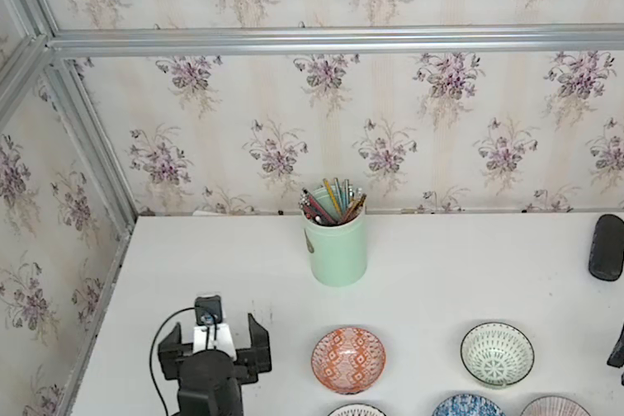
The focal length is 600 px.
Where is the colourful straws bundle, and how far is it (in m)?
(336, 202), 1.072 m
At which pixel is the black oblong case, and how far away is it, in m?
(609, 236), 1.183 m
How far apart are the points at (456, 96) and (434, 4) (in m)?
0.179
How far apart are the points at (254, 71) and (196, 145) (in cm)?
20.1
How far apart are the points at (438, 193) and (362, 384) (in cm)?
45.9
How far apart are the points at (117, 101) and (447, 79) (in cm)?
59.3
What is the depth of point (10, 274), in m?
0.910
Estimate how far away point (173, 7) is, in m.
0.954
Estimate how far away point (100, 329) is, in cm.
108.2
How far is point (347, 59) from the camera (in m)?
1.029
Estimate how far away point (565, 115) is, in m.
1.114
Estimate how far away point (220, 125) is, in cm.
112.8
